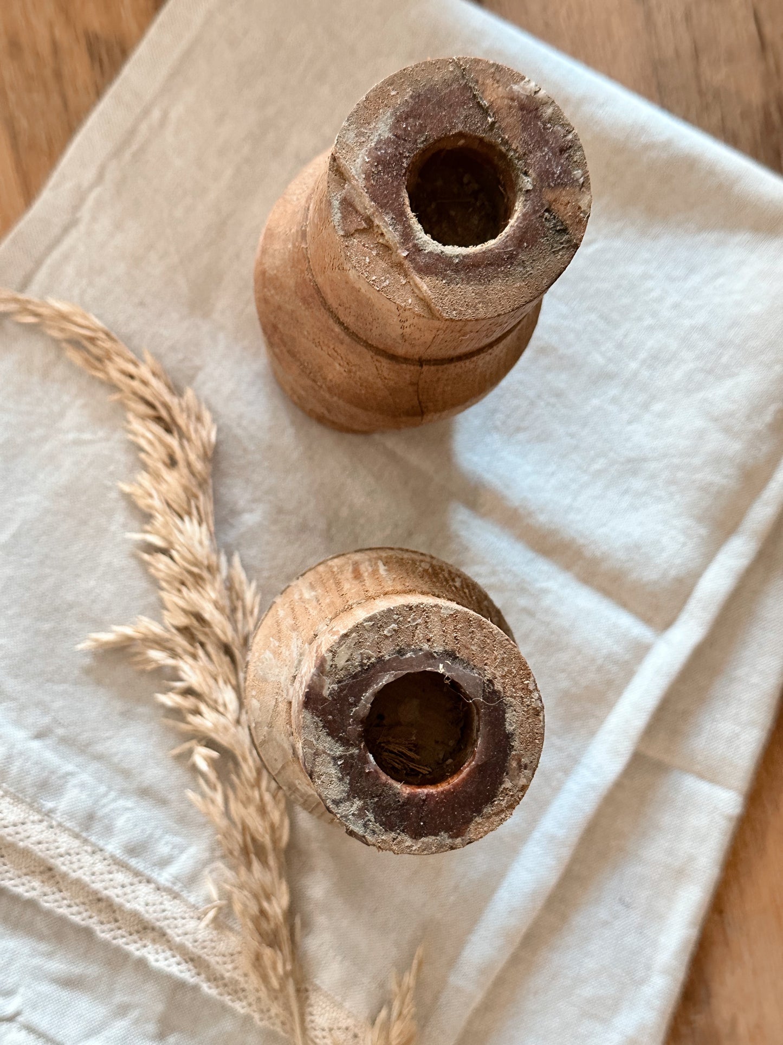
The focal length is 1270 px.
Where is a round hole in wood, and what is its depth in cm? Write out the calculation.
Location: (421, 729)
Endpoints: (402, 783), (440, 674)
Size in the image = √((440 - 402)² + (783 - 674)²) = 115 px
True size ≈ 2.3 cm
Depth = focal length × true size / size in the image = 1270 × 2.3 / 115 = 25.4 cm
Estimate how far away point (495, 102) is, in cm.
22.7
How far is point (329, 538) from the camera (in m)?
0.322
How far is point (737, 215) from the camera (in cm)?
33.0
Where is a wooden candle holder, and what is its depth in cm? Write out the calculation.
Location: (421, 247)
Endpoints: (311, 413), (527, 81)
Size in the image = √((527 - 311)² + (413 - 81)²) = 396 px
True size ≈ 7.2 cm
Depth = focal length × true size / size in the image = 1270 × 7.2 / 396 = 23.1 cm
